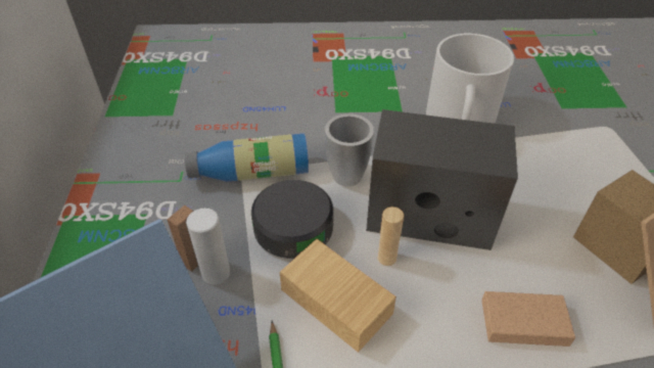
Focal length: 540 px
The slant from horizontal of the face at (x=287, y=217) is 0°.
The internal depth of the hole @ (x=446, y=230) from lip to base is 5 mm.
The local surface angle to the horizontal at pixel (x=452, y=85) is 90°.
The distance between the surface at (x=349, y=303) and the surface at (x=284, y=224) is 107 mm.
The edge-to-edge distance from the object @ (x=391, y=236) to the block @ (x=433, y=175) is 21 mm.
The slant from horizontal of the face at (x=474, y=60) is 90°.
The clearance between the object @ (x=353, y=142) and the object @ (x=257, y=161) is 20 mm.
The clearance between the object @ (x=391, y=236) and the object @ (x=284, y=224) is 53 mm.
